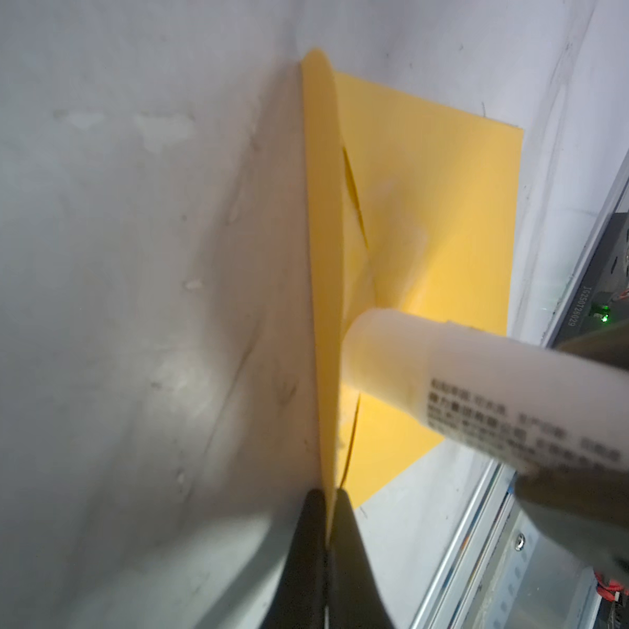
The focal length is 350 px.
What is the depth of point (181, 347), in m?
0.067
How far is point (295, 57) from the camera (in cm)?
7.1
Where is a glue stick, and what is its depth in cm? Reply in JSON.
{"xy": [542, 407], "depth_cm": 6.4}
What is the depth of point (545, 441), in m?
0.063
